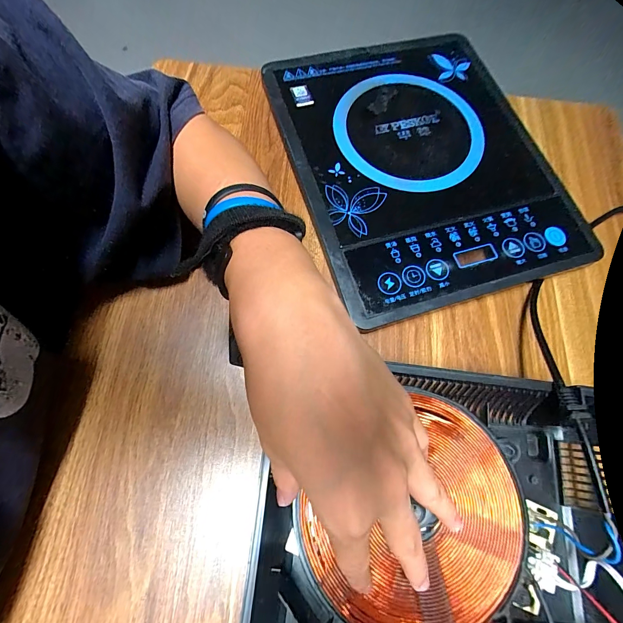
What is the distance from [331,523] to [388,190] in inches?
12.09

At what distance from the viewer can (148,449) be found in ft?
0.888

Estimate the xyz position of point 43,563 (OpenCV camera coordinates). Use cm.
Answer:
(-19.8, 18.6, 24.2)

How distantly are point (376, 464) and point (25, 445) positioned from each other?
0.776ft

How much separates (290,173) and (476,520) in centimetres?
36.3

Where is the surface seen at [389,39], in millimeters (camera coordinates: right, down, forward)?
(98, -343, 413)

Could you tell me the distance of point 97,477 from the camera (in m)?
0.262

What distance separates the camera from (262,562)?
0.792 feet

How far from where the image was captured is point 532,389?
0.831ft

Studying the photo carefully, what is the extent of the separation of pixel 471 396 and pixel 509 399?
0.101ft

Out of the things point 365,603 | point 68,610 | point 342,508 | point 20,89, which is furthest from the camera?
point 68,610

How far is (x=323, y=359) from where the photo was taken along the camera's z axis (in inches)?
5.82

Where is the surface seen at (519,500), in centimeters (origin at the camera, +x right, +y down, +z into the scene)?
(14.6, 13.3, 23.0)

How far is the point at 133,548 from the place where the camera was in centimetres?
24.8

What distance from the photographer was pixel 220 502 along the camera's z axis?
0.863 ft

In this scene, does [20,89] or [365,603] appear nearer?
[20,89]

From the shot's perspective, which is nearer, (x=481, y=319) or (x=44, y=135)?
(x=44, y=135)

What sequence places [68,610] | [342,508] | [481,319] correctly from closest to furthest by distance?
[342,508] < [68,610] < [481,319]

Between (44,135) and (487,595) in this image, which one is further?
(487,595)

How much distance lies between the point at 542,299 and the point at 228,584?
1.232 ft

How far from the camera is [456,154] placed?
35.7 centimetres

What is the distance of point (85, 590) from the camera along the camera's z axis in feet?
0.783

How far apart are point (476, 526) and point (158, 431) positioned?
9.89 inches
